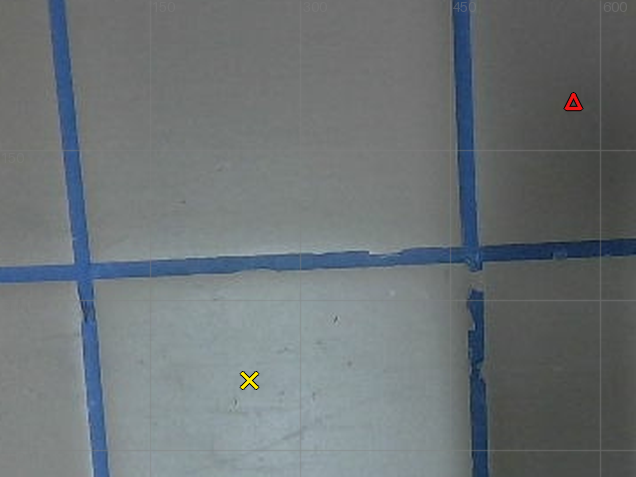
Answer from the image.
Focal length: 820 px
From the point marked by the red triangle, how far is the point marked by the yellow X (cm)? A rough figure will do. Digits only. 26
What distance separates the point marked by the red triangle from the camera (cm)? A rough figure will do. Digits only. 48
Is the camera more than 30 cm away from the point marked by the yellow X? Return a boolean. True
